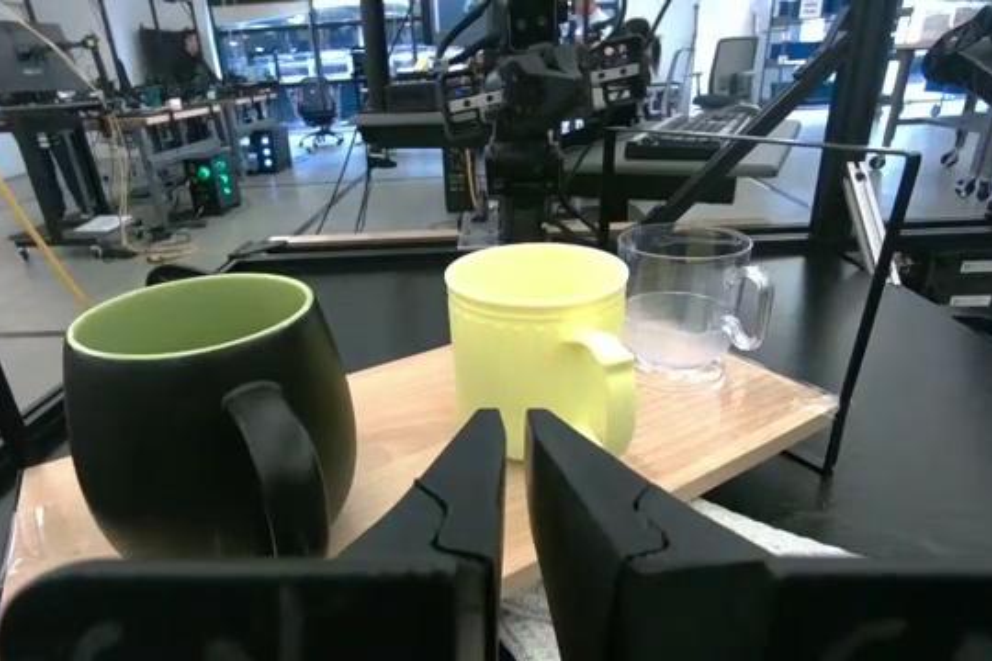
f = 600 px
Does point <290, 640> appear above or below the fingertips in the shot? Point <290, 640> appears below the fingertips in the shot.
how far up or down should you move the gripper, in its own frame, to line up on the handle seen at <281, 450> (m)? Estimate: 0.036 meters down.
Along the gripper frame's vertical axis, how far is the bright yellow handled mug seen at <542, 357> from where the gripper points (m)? The gripper should go 0.043 meters down.
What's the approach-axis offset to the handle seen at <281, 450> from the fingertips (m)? 0.056 meters ahead.
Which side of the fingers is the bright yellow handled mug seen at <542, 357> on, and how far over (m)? Probably 0.026 meters right.
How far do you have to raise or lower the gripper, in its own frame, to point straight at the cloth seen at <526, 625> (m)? You'd move 0.144 meters down.
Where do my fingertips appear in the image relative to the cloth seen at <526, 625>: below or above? The fingertips appear above the cloth seen at <526, 625> in the image.
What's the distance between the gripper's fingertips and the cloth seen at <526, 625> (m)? Distance is 0.175 meters.
